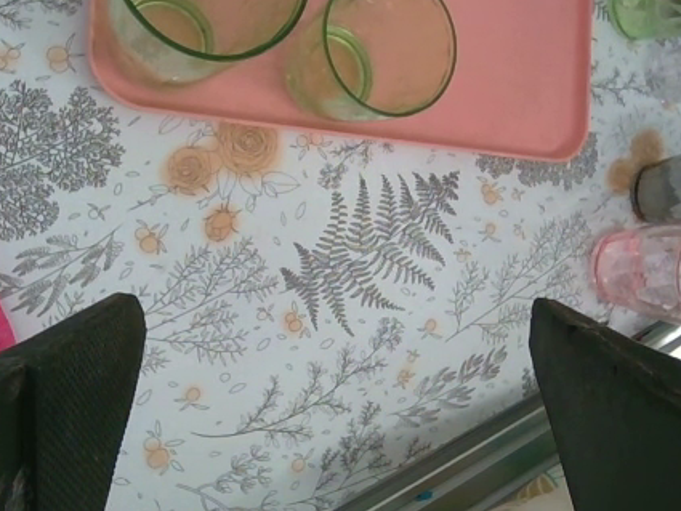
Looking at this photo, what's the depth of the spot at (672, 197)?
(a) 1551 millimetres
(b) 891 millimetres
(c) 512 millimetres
c
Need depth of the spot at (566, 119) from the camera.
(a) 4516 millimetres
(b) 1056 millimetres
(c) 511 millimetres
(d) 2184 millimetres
c
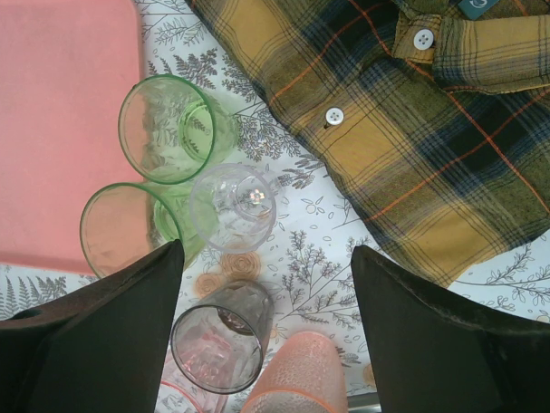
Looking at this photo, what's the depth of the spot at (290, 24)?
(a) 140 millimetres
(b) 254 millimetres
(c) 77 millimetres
b
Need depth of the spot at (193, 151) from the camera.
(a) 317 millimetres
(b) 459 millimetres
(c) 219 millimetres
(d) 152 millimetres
a
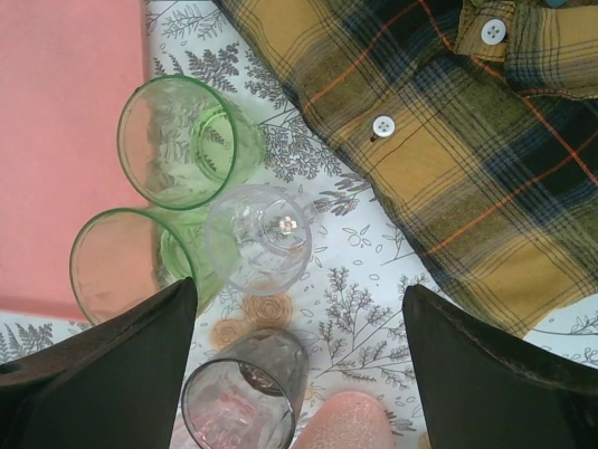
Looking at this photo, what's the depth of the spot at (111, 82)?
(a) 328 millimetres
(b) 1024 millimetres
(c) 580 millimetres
a
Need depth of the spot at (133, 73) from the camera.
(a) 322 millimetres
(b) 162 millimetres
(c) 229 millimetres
a
